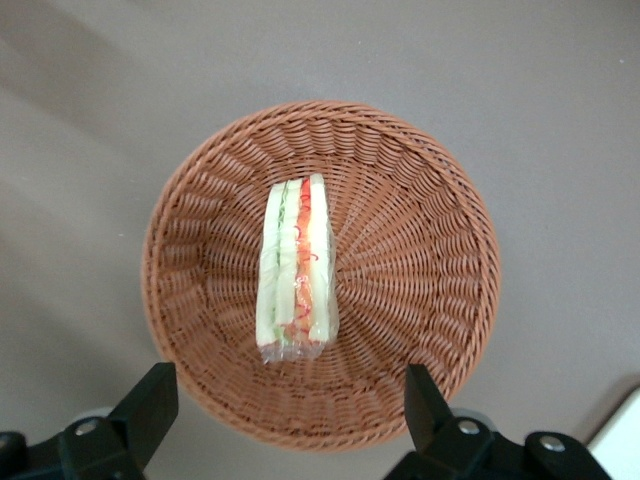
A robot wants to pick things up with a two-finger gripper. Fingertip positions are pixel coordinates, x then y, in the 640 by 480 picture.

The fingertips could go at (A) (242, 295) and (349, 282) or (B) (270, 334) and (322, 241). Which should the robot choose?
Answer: A

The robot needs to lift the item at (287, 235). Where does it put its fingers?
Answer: [[251, 283], [341, 277]]

